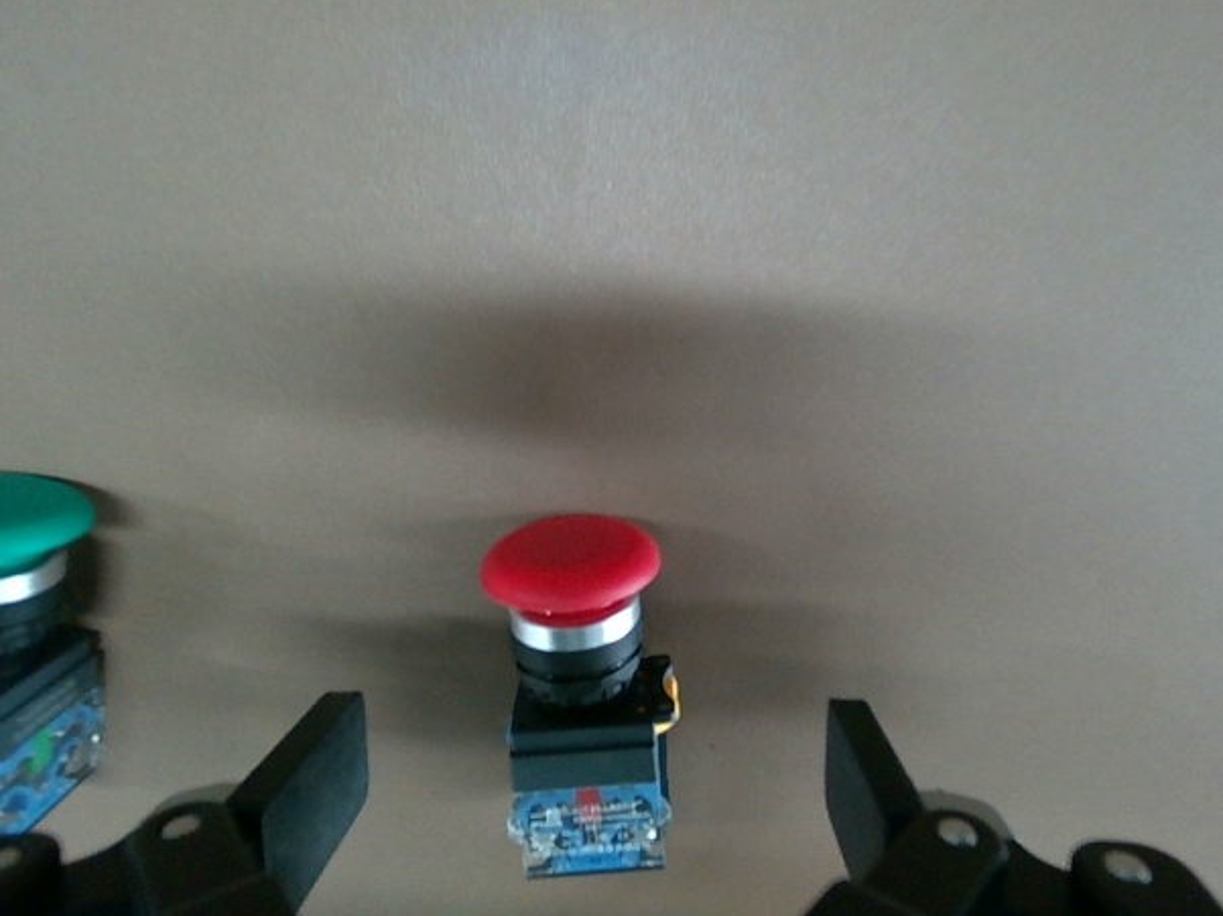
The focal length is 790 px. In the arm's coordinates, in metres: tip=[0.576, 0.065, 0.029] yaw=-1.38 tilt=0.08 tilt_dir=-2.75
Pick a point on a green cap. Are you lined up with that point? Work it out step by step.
Green cap: at (47, 514)
Going straight down, the gripper lands at: (604, 701)
Error right in the picture ≈ -0.117 m
Error up in the picture ≈ 0.042 m
Picture right, in the arm's axes = (cos(yaw), sin(yaw)) = (cos(-1.38), sin(-1.38)) = (0.190, -0.982)
Picture up, in the arm's axes = (-sin(yaw), cos(yaw)) = (0.982, 0.190)
Move = error right × picture right + error up × picture up = -0.117 × (0.190, -0.982) + 0.042 × (0.982, 0.190) = (0.019, 0.123) m
Goal = tip + move = (0.576, 0.065) + (0.019, 0.123) = (0.595, 0.188) m
Length of the move = √(0.019² + 0.123²) = 0.124 m
Lined up (within 0.02 m)? 0.124 ≥ 0.02, so no
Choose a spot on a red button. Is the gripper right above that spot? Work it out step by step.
Red button: at (565, 569)
Going straight down, the gripper lands at: (604, 701)
Error right in the picture ≈ -0.007 m
Error up in the picture ≈ 0.030 m
Picture right, in the arm's axes = (cos(yaw), sin(yaw)) = (cos(-1.38), sin(-1.38)) = (0.190, -0.982)
Picture up, in the arm's axes = (-sin(yaw), cos(yaw)) = (0.982, 0.190)
Move = error right × picture right + error up × picture up = -0.007 × (0.190, -0.982) + 0.030 × (0.982, 0.190) = (0.028, 0.013) m
Goal = tip + move = (0.576, 0.065) + (0.028, 0.013) = (0.604, 0.078) m
Length of the move = √(0.028² + 0.013²) = 0.031 m
Lined up (within 0.02 m)? 0.031 ≥ 0.02, so no
